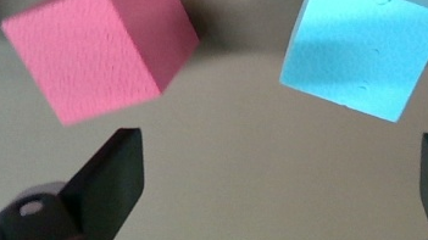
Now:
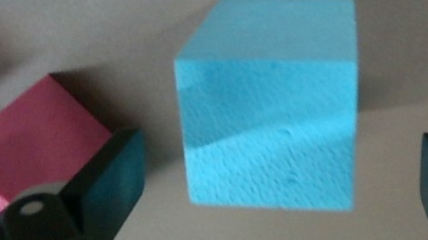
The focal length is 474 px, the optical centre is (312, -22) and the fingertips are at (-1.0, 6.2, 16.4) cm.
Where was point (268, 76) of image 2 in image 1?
[383, 5]
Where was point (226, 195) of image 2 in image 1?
[309, 84]
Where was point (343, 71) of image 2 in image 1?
out of view
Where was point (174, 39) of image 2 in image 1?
out of view
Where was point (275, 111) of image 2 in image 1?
[376, 32]
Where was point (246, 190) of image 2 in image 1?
[326, 85]
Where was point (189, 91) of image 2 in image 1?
out of view
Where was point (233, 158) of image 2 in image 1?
[329, 59]
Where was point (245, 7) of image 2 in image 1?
out of view
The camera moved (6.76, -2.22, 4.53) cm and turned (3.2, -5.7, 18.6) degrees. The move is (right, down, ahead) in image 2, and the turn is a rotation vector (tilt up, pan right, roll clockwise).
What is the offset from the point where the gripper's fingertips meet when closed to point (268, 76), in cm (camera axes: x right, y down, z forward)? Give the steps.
Same point in image 1: (383, 5)
Lens distortion: small
Corrected for the turn = (383, 5) rotated by (-3.2, 5.7, -18.6) degrees = (441, 0)
Parallax in x = 441 - 268 = 173 px
Pixels from centre = 441 - 312 = 129 px
Depth = (focal length · move right - pixels from centre · move ahead) / parallax = (474 · 6.76 - 129 · 4.53) / 173 = (3204.24 - 584.37) / 173 = 2619.87 / 173 = 15.1 cm
Right of the camera = (x - centre x) · depth / focal length = (268 - 312) · 15.1 / 474 = -1.4 cm
Down from the camera = (y - centre y) · depth / focal length = (76 - (-22)) · 15.1 / 474 = 3.1 cm
Offset = (right, down, depth) - fingertips = (-1.4, 3.1, 15.1) - (-1.0, 6.2, 16.4) = (-0.4, -3.1, -1.3) cm
Between the fingers? no
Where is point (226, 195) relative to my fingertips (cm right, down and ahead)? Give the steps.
Same point in image 1: (309, 84)
Lens distortion: small
Corrected for the turn = (309, 84) rotated by (-3.2, 5.7, -18.6) degrees = (395, 100)
Parallax in x = 395 - 226 = 169 px
Pixels from centre = 395 - 312 = 83 px
Depth = (focal length · move right - pixels from centre · move ahead) / parallax = (474 · 6.76 - 83 · 4.53) / 169 = (3204.24 - 375.99) / 169 = 2828.25 / 169 = 16.7 cm
Right of the camera = (x - centre x) · depth / focal length = (226 - 312) · 16.7 / 474 = -3.0 cm
Down from the camera = (y - centre y) · depth / focal length = (195 - (-22)) · 16.7 / 474 = 7.6 cm
Offset = (right, down, depth) - fingertips = (-3.0, 7.6, 16.7) - (-1.0, 6.2, 16.4) = (-2.0, 1.4, 0.3) cm
Between the fingers? maybe
